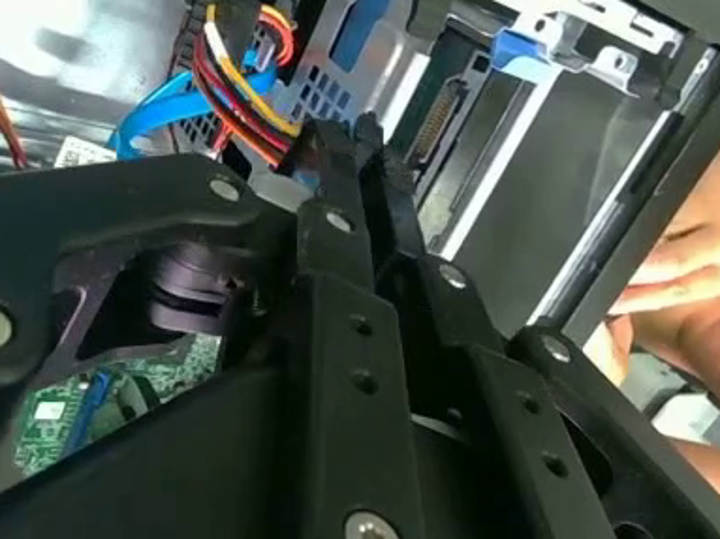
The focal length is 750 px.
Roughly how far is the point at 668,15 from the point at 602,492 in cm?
13.2

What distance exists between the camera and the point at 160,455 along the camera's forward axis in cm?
7.0

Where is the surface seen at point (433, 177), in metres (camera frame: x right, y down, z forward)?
(0.020, -0.026, 0.210)

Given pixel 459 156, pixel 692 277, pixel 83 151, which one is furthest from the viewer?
pixel 692 277

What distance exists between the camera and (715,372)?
0.855 m

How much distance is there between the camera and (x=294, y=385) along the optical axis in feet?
0.269

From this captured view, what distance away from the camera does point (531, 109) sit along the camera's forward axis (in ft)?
0.696

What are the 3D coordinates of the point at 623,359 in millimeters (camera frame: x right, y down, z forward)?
(190, 65, 566)

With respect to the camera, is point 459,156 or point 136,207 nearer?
point 136,207

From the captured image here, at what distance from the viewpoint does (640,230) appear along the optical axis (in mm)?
240

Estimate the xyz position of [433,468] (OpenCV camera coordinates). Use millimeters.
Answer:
(8, 22, 87)

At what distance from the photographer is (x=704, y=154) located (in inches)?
9.16

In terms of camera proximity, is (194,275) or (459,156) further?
(459,156)

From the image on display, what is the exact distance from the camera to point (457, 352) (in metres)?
0.107

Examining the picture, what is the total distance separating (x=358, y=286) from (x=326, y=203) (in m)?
0.026

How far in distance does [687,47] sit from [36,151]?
0.796 feet

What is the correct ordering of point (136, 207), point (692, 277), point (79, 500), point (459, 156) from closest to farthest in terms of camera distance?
point (79, 500) → point (136, 207) → point (459, 156) → point (692, 277)

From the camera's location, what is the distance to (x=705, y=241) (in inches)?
18.97

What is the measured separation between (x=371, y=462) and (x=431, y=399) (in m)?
0.039

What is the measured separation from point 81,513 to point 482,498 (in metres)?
0.045

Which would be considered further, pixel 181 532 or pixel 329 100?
pixel 329 100

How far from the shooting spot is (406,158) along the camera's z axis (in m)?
0.207

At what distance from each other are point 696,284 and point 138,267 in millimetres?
458
